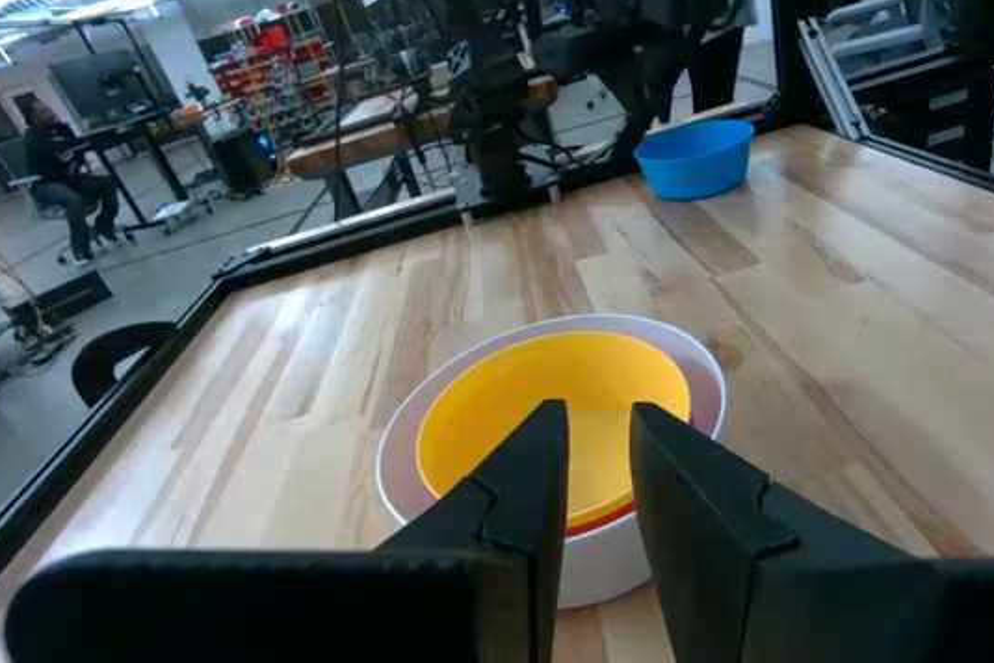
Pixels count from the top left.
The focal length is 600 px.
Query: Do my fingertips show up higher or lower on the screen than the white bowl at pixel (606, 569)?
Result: Higher.
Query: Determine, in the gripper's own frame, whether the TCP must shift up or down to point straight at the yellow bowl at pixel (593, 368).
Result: Down.
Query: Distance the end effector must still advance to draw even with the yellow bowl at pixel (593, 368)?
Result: 18.6 cm.
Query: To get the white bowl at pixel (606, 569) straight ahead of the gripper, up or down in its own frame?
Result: Down.
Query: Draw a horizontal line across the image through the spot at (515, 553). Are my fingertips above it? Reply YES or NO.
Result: YES.
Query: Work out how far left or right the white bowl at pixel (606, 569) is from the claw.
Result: Right by 1.2 cm.
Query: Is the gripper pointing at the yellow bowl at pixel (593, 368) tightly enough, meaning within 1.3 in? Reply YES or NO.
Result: NO.
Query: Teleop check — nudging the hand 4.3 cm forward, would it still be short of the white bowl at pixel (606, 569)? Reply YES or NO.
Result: YES.
